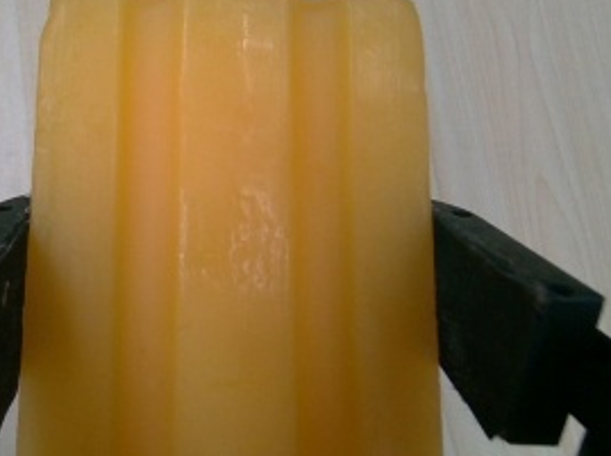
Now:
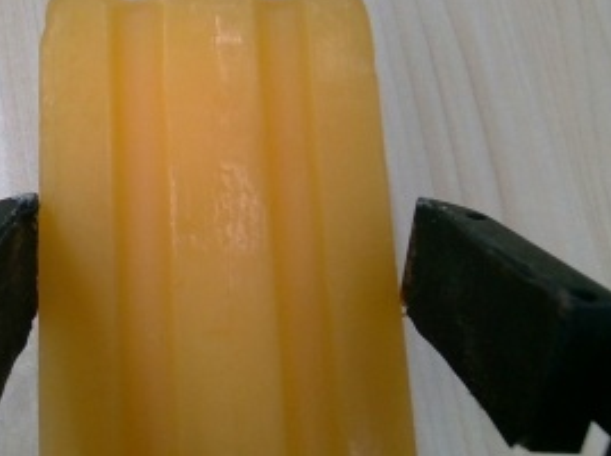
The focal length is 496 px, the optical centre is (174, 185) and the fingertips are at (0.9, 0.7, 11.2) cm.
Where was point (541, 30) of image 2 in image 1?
[485, 66]
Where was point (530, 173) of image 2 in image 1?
[467, 187]
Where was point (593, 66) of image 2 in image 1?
[525, 100]
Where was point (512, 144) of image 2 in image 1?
[454, 162]
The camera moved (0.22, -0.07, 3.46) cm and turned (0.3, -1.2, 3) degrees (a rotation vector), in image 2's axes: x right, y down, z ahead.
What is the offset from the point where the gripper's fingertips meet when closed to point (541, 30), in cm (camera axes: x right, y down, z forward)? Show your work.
Match in image 1: (485, 66)
Lens distortion: small
With the camera's turn undone = (485, 66) rotated by (-0.3, 1.2, -3) degrees = (493, 51)
Shift in x = 493 − 541 = -48 px
Pixels from centre = 493 − 174 = 319 px
Depth = (focal length × move right − pixels from centre × move ahead) / shift = (496 × 0.22 − 319 × 3.46) / (-48) = (109.12 − 1103.74) / (-48) = -994.62 / (-48) = 20.7 cm
Right of the camera ≈ 15.6 cm
Down from the camera ≈ -6.5 cm
Offset = (right, down, depth) − fingertips = (15.6, -6.5, 20.7) − (0.9, 0.7, 11.2) = (14.7, -7.2, 9.5) cm
Is that point where the fingertips would close? no
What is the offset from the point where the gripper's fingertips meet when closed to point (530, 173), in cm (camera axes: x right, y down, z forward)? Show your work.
Match in image 1: (467, 187)
Lens distortion: small
With the camera's turn undone = (467, 187) rotated by (-0.3, 1.2, -3) degrees = (481, 174)
Shift in x = 481 − 530 = -49 px
Pixels from centre = 481 − 174 = 307 px
Depth = (focal length × move right − pixels from centre × move ahead) / shift = (496 × 0.22 − 307 × 3.46) / (-49) = (109.12 − 1062.22) / (-49) = -953.1 / (-49) = 19.5 cm
Right of the camera ≈ 14.2 cm
Down from the camera ≈ -0.5 cm
Offset = (right, down, depth) − fingertips = (14.2, -0.5, 19.5) − (0.9, 0.7, 11.2) = (13.3, -1.2, 8.3) cm
Is that point where the fingertips would close? no
